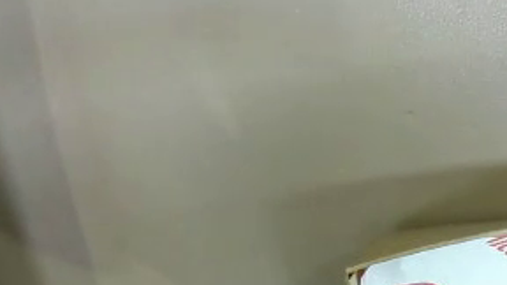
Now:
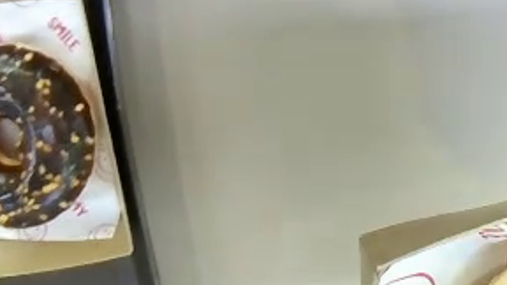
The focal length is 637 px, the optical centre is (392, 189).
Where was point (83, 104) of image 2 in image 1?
out of view
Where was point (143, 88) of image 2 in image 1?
out of view
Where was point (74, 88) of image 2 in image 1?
out of view
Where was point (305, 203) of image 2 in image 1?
[323, 82]
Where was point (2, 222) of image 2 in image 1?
out of view
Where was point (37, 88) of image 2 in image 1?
out of view
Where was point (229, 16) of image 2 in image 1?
out of view
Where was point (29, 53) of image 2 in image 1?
out of view
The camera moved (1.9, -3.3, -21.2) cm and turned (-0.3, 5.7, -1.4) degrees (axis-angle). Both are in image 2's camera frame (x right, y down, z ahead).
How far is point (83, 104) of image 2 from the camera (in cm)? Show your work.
In image 1: out of view, so can't triangulate
Estimated depth ≈ 27.2 cm
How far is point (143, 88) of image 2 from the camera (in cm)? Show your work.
In image 1: out of view, so can't triangulate
Estimated depth ≈ 31.0 cm
